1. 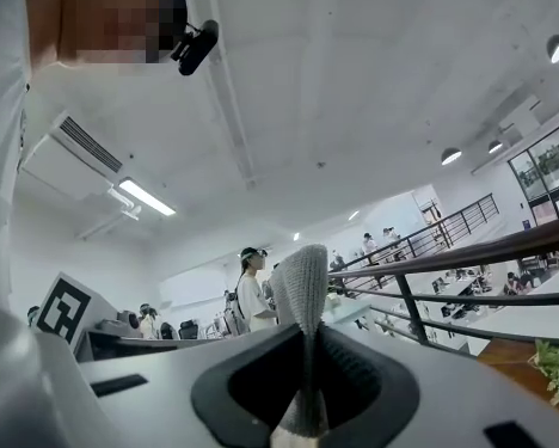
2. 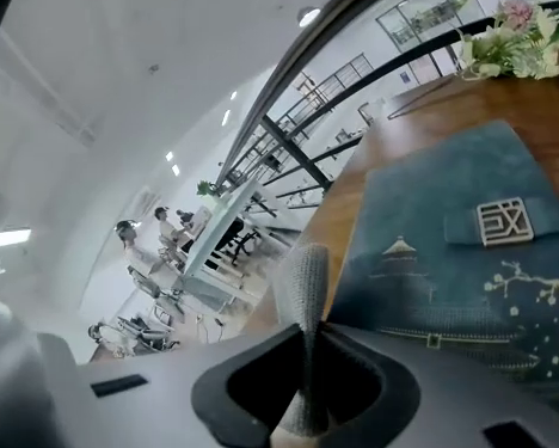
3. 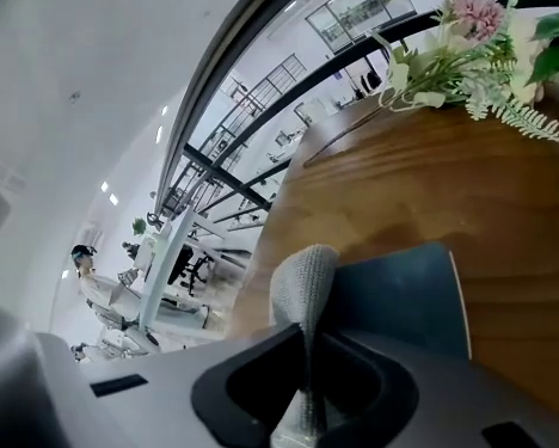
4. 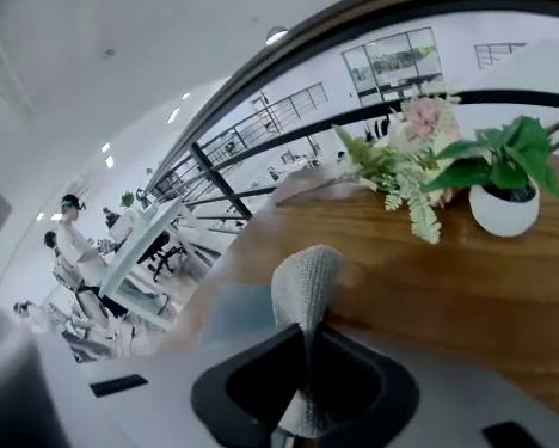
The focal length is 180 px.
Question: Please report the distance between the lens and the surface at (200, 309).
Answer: approximately 0.8 ft

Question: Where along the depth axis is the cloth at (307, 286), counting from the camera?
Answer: approximately 0.3 ft

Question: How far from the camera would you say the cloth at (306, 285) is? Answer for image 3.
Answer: approximately 0.3 ft

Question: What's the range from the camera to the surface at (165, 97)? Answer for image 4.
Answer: approximately 9.4 ft

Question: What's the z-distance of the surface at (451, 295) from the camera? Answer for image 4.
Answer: approximately 0.3 ft

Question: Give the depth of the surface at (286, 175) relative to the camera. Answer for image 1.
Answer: approximately 13.0 ft

